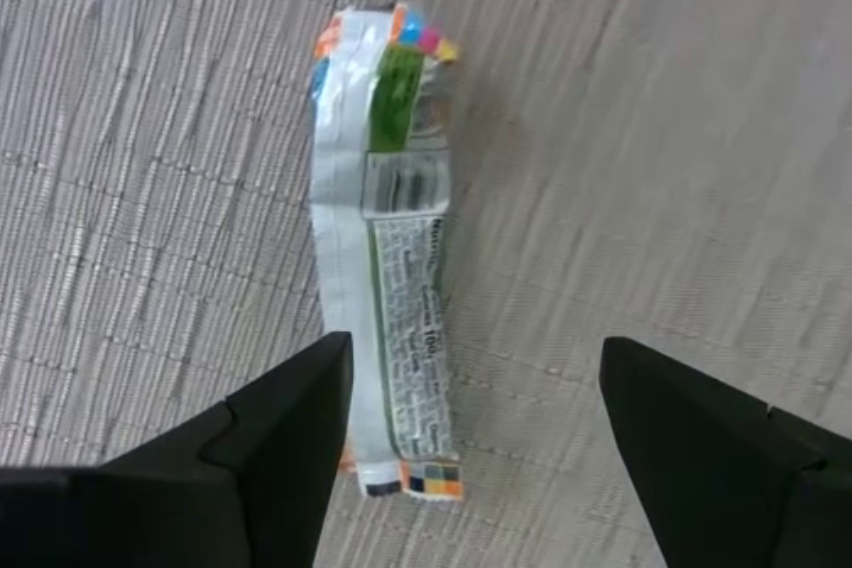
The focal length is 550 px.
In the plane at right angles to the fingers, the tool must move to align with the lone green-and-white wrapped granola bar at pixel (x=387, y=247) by 0.025 m to the left and 0.008 m up.
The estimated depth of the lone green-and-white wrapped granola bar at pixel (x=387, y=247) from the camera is 0.156 m.
